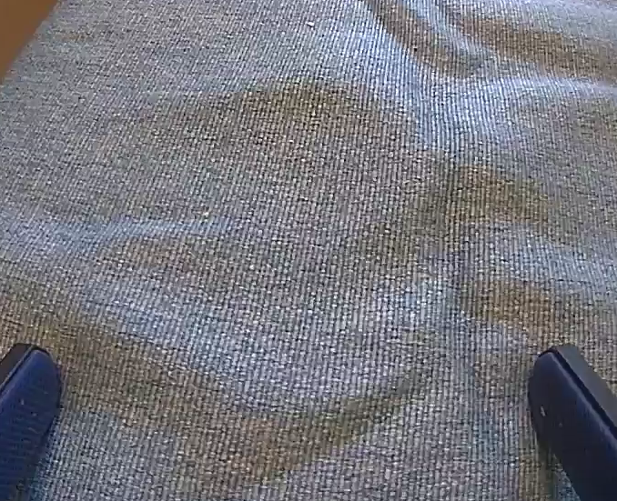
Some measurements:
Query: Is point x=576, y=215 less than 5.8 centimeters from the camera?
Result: No.
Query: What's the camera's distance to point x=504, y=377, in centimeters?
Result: It's roughly 11.5 centimeters from the lens.
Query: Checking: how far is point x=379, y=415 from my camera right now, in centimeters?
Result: Close to 11.1 centimeters.
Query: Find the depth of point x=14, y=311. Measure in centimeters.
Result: Close to 11.9 centimeters.
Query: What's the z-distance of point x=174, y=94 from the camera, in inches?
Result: 6.1 inches or so.
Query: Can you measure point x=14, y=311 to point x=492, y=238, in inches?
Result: They're about 4.6 inches apart.
